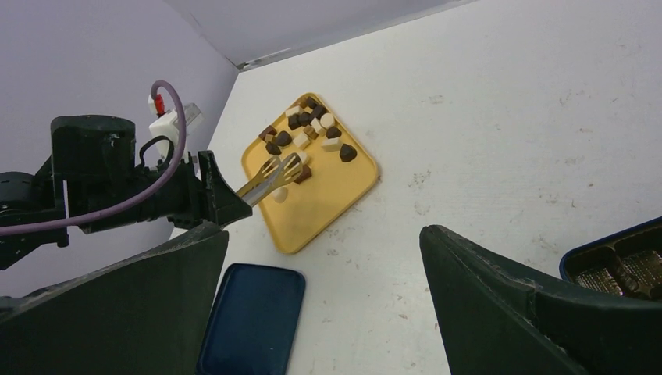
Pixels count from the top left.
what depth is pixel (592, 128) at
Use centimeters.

Somewhere near 40.1 cm.

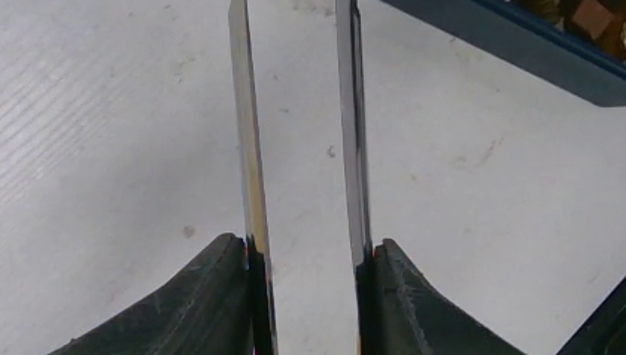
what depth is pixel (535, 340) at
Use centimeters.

Somewhere near 35.9 cm.

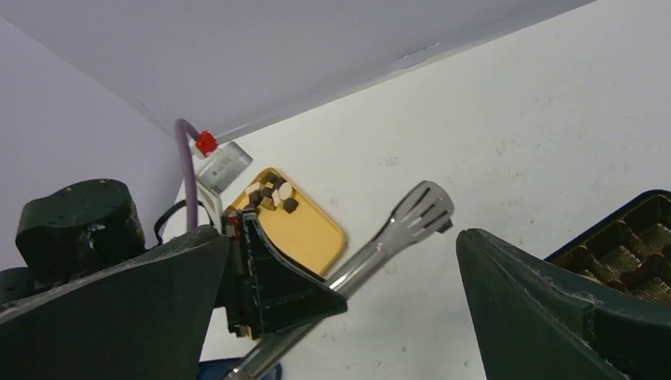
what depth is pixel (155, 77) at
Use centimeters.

Somewhere near 92.1 cm.

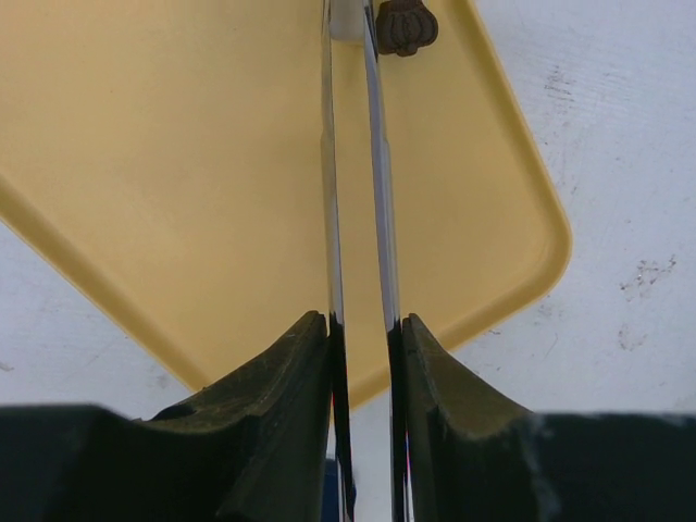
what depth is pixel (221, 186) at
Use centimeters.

Somewhere near 23.1 cm.

